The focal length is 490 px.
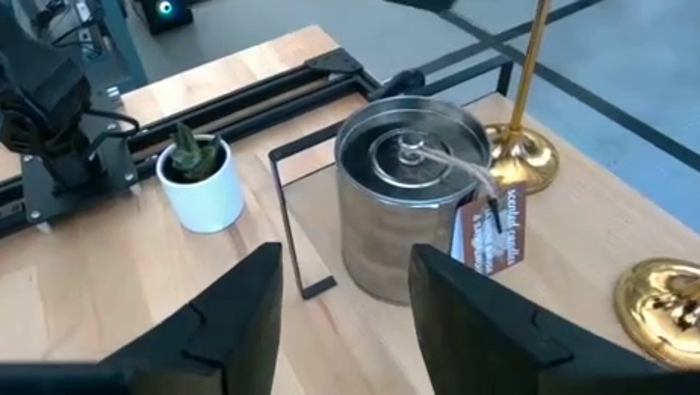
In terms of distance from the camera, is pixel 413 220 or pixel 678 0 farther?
pixel 678 0

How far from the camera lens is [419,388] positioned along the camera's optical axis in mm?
254

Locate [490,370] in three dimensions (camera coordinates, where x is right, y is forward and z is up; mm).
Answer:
(20, 73, -25)

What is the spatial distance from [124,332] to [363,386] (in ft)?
0.73

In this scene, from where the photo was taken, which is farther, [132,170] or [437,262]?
[132,170]

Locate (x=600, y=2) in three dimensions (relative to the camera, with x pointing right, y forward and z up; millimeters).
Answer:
(1190, 2410, 932)

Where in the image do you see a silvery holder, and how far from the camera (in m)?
(411, 217), 0.227 m

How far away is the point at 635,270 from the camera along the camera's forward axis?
286mm

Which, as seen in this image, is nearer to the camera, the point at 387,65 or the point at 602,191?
the point at 602,191

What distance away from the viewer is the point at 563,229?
315 millimetres

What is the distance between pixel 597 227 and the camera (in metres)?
0.31

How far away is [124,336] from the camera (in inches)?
17.04

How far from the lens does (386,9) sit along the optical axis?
249.3cm

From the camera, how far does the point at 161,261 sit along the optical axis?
487mm

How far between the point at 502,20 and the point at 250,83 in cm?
201.6

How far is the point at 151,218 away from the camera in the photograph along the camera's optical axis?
1.721 ft

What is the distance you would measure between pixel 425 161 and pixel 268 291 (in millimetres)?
167

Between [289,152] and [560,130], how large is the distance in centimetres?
170.8
